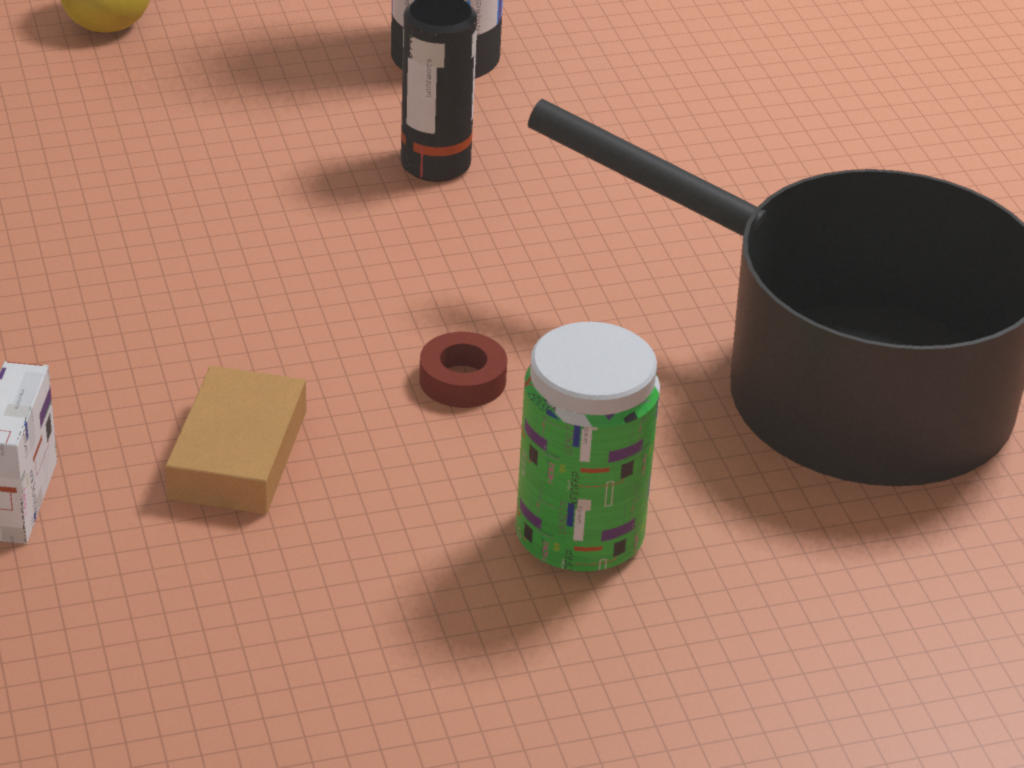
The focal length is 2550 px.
The can at pixel [438, 88] to the pot at pixel [867, 287], how far, in feet?
Approx. 1.1 ft

Give me the range from the camera to the box at pixel [236, 440]. Report lengths in feet.
Approx. 5.3 ft

From the camera, how far is the jar at pixel [587, 446], in feet?
Approx. 4.9 ft

distance from camera to the can at pixel [438, 88], in feet?
Approx. 6.1 ft

For this image, determine the depth of the pot at pixel [867, 287]. Report lengths in feet.
Approx. 5.9 ft

